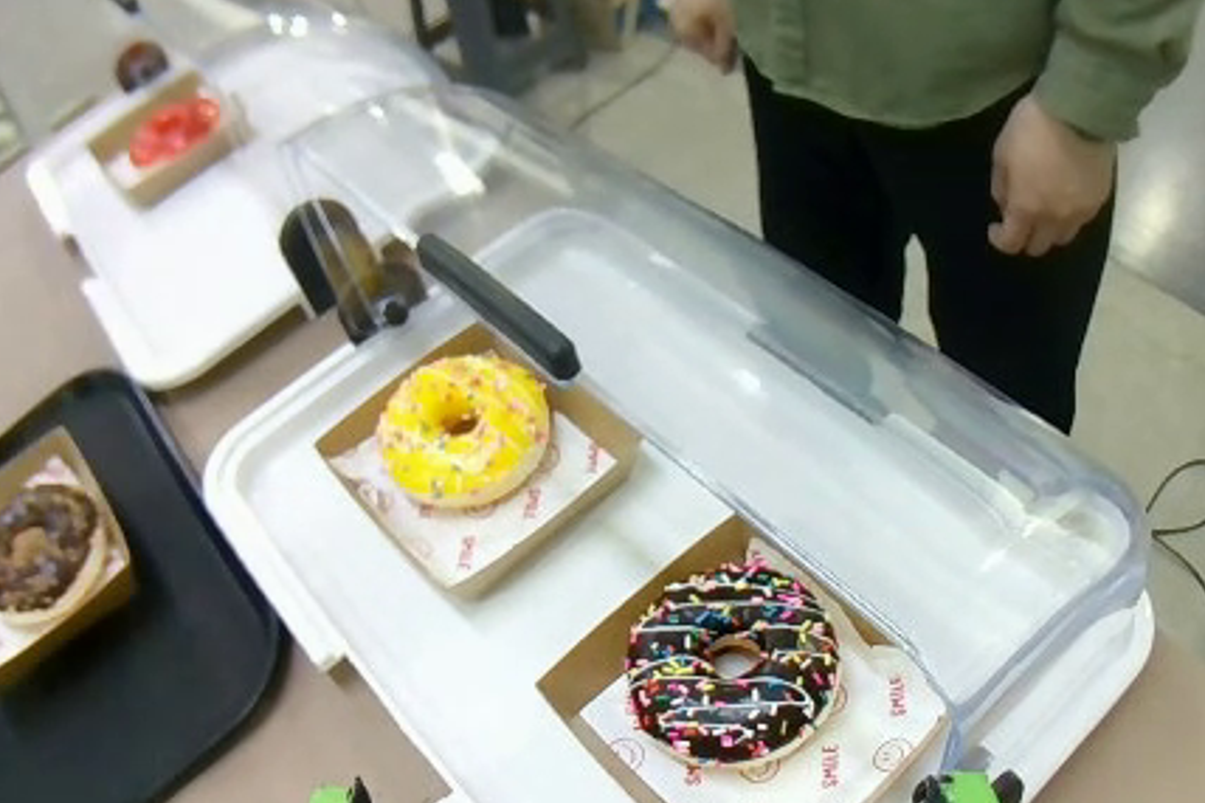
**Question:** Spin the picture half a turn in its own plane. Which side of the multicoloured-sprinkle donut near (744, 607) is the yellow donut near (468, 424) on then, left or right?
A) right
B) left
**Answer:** A)

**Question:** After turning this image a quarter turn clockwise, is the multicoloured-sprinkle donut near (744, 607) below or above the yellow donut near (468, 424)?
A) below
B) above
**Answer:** A)

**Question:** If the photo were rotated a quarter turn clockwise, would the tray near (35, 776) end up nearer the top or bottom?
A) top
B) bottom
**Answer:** A)

